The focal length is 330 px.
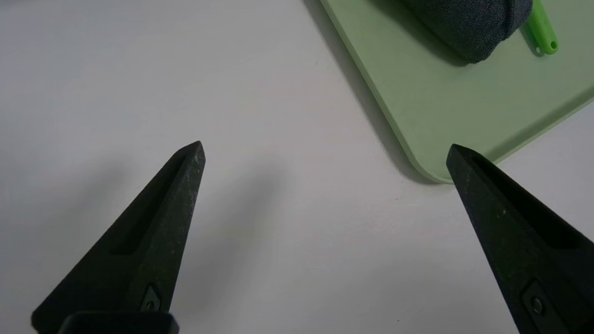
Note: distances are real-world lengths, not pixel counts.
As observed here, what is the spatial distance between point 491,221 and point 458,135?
0.513ft

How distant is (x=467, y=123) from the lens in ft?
0.778

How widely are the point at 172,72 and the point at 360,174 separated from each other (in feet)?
0.447

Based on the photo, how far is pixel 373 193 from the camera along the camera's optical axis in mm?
216

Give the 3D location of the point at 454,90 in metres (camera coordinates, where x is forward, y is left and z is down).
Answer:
(0.240, -0.117, -0.056)

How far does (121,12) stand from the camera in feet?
0.670

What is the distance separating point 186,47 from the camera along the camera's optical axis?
20.8cm

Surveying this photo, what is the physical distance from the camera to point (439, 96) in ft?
0.775

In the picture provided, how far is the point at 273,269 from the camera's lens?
19.6cm

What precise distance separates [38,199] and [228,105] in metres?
0.117

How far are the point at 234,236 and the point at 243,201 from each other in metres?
0.021

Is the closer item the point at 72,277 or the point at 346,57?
the point at 72,277

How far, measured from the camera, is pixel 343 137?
219mm

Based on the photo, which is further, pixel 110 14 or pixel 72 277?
pixel 110 14

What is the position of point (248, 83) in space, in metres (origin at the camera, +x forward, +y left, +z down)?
(0.212, 0.031, -0.054)

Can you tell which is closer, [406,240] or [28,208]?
[28,208]

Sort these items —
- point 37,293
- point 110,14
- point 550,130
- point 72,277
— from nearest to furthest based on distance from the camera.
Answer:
1. point 72,277
2. point 37,293
3. point 110,14
4. point 550,130

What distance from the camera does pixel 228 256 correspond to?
0.631 ft

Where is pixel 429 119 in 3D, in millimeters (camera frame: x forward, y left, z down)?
(231, -95, -34)

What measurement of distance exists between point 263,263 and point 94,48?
0.541 feet

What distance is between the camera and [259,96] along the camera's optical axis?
21.2 centimetres

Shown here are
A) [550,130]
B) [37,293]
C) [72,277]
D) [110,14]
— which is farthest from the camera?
[550,130]

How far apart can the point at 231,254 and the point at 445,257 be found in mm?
141
